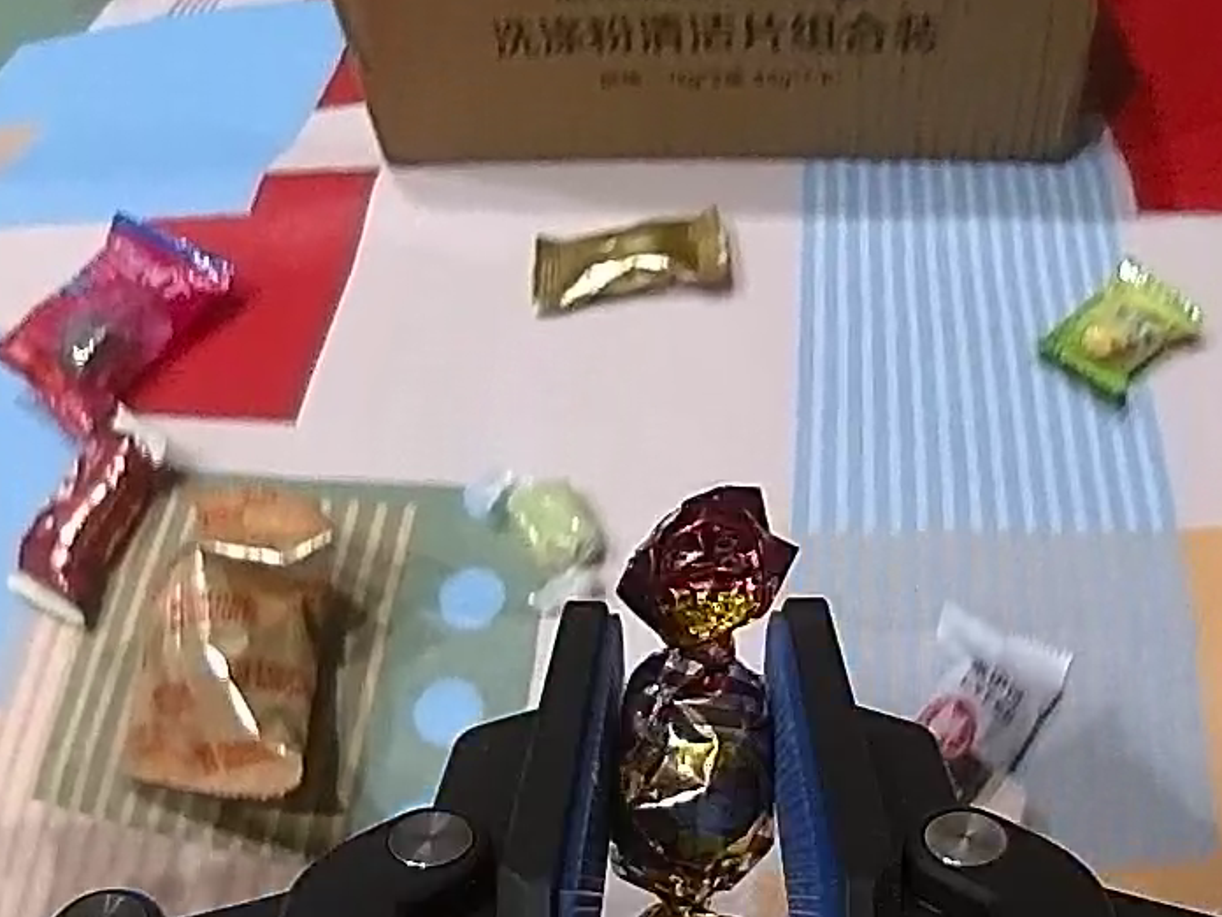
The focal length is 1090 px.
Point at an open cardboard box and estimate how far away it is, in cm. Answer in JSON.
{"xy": [713, 7], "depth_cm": 30.7}
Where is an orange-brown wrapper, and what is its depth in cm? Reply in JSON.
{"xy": [237, 659], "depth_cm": 22.2}
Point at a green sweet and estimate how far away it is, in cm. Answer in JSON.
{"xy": [1117, 331], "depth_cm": 28.2}
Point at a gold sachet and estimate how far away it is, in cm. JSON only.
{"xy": [632, 260], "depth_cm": 32.1}
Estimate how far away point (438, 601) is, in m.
0.265
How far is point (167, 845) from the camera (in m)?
0.224
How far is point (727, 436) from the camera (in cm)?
29.0
